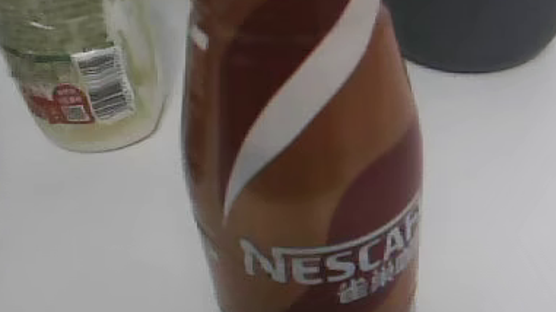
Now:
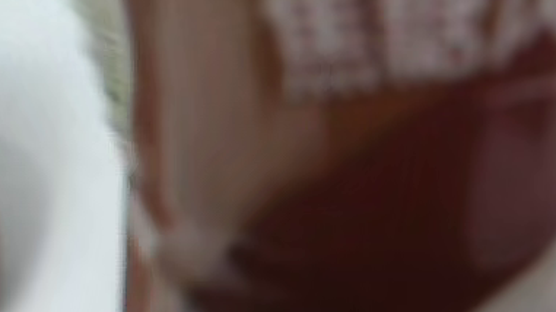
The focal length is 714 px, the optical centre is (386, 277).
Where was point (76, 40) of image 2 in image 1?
out of view
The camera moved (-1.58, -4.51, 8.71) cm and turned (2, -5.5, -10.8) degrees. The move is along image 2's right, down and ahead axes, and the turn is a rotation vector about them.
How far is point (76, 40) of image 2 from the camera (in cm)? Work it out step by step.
Match in image 1: out of view, so can't triangulate
Depth ≈ 25.3 cm
